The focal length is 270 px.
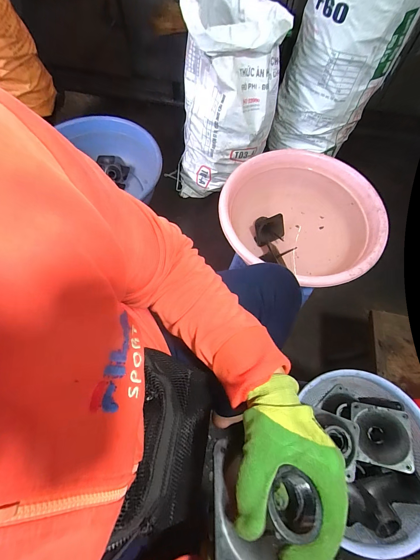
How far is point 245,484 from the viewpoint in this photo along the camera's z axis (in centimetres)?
20.0

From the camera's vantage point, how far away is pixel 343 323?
1090mm

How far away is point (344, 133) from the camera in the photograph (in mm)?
1285

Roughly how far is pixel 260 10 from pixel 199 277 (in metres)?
1.182

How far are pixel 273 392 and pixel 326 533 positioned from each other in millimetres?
97

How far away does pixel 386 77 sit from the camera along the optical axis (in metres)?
1.121

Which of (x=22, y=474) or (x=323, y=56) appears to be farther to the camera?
(x=323, y=56)

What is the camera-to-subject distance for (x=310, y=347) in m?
1.119

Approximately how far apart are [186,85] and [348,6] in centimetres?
59.9

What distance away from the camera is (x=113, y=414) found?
0.201 metres

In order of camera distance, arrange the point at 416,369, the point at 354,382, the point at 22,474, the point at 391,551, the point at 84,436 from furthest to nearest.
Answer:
the point at 416,369, the point at 354,382, the point at 391,551, the point at 84,436, the point at 22,474

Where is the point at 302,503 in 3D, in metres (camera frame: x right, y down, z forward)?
(0.071, 0.172, 0.210)

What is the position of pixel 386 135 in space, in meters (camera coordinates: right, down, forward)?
(1.035, -0.850, 1.597)

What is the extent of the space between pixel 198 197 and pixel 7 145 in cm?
133.7

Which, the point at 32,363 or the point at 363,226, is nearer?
the point at 32,363

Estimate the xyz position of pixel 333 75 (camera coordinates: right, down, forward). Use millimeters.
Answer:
(476, -787, 1046)

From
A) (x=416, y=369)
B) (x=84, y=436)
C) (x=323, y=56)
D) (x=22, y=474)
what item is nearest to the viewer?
(x=22, y=474)

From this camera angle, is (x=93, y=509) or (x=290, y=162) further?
(x=290, y=162)

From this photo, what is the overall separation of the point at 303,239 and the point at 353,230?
141 millimetres

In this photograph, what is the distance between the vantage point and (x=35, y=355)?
147 millimetres

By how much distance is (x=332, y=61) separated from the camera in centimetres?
102.0

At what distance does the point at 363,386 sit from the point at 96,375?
1.818 ft

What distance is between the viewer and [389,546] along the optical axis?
425mm
